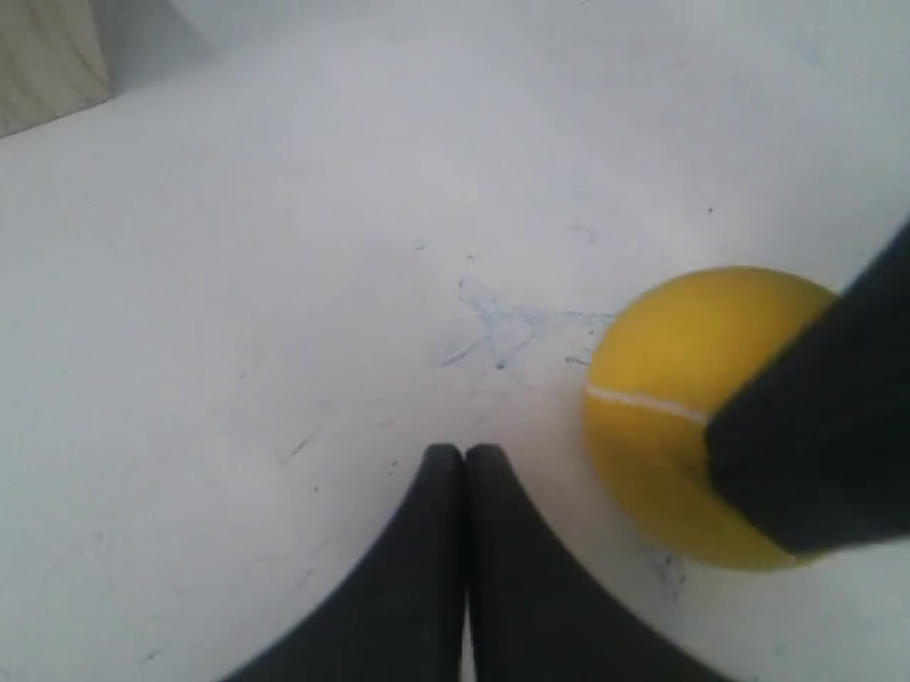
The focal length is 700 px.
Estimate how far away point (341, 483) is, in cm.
13.9
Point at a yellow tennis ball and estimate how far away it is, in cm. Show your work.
Location: (690, 341)
Edge pixels: (681, 554), (719, 269)
Size in the image = √((719 - 681)² + (554 - 269)²) = 288 px
Real size ≈ 4.9 cm
Distance from the camera = focal length × real size / size in the image = 700 × 4.9 / 288 = 11.9 cm
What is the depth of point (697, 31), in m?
0.252
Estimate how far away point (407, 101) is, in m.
0.200
